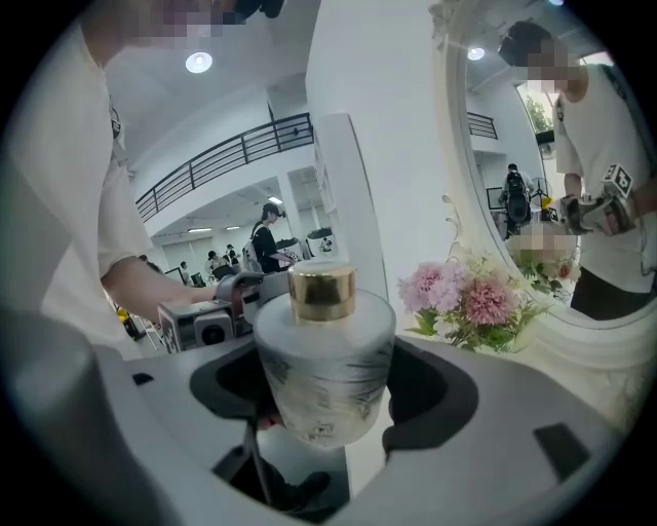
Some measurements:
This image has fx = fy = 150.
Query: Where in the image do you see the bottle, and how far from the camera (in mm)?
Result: (322, 369), 52 millimetres
